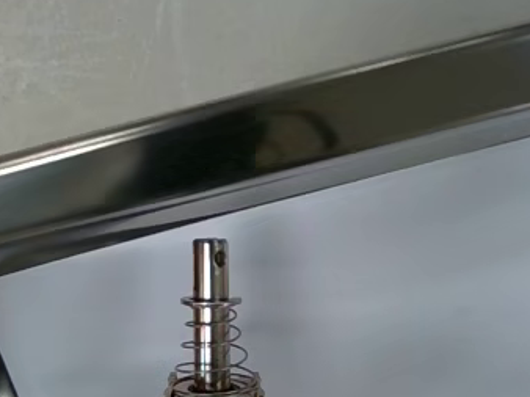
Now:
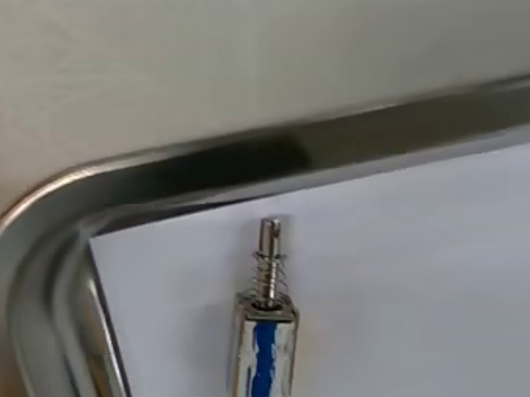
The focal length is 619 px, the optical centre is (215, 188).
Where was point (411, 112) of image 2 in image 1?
[396, 81]
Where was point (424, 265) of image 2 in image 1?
[439, 305]
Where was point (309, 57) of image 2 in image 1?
[260, 23]
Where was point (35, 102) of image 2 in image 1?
out of view
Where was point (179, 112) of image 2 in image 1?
[85, 107]
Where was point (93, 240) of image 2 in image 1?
out of view
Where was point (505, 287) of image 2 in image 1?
out of view
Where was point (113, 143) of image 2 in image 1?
out of view
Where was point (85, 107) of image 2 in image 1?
out of view
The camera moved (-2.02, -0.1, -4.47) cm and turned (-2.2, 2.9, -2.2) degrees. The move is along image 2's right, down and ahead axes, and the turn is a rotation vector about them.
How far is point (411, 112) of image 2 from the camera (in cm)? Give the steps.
Same point in image 1: (396, 81)
Lens distortion: small
With the camera's turn undone = (396, 81) rotated by (2.2, -2.9, 2.2) degrees = (368, 64)
Parallax in y = 64 - 112 = -48 px
Pixels from centre = 64 - 188 = -124 px
Depth = (focal length · move down - pixels from centre · move ahead) / parallax = (619 · (-0.1) - (-124) · (-4.47)) / (-48) = (-61.9 - 554.28) / (-48) = -616.18 / (-48) = 12.8 cm
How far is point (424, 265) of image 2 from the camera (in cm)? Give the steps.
Same point in image 1: (439, 305)
Lens distortion: small
With the camera's turn undone = (439, 305) rotated by (2.2, -2.9, 2.2) degrees = (399, 287)
Parallax in x = 399 - 424 = -25 px
Pixels from centre = 399 - 215 = 184 px
Depth = (focal length · move right - pixels from centre · move ahead) / parallax = (619 · (-2.02) - 184 · (-4.47)) / (-25) = (-1250.38 - (-822.48)) / (-25) = -427.9 / (-25) = 17.1 cm
